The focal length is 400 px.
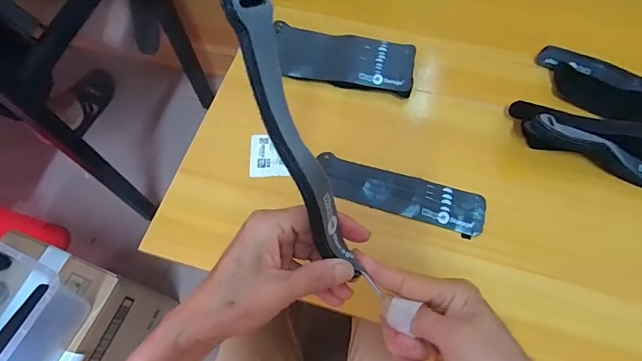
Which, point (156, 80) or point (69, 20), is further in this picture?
point (156, 80)

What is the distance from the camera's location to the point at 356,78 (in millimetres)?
522

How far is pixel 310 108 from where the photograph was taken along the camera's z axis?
0.504 metres

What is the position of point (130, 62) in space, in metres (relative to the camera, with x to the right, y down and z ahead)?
(-0.555, -0.345, 1.169)

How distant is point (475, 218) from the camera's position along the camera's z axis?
0.447 meters

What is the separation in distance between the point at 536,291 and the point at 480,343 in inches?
7.83

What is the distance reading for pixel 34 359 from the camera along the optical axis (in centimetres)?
59.7

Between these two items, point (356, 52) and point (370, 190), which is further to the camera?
point (356, 52)

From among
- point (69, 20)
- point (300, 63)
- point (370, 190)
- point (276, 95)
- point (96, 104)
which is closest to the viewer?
point (276, 95)

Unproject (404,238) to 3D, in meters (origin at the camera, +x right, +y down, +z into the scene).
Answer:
(0.090, 0.063, 0.437)

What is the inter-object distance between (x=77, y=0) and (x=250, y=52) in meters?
0.554

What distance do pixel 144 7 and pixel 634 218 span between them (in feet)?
3.023

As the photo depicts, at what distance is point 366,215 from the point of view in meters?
0.450

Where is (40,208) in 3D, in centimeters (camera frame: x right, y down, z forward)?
(-71.7, 7.1, 102.5)

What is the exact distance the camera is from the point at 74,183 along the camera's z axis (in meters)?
1.052

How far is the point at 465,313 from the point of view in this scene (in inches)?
9.87

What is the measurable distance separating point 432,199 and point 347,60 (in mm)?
217

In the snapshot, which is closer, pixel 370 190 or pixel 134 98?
pixel 370 190

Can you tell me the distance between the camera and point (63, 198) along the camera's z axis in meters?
1.039

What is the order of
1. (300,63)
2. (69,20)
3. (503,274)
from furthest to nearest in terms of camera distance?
(69,20) > (300,63) > (503,274)

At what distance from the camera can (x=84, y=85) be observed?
1148mm

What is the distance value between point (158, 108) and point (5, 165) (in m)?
0.454

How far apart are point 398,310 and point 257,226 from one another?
0.106m
